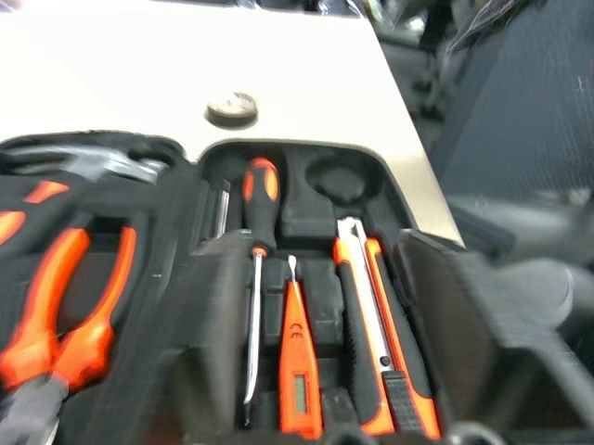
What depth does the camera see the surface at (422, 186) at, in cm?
about 29.8 centimetres
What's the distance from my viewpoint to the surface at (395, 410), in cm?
about 15.7 centimetres
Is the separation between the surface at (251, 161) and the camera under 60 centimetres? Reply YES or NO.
YES
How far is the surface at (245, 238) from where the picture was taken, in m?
about 0.098 metres
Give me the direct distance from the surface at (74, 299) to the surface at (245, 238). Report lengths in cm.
about 13.7 centimetres
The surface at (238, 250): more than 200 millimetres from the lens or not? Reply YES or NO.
NO
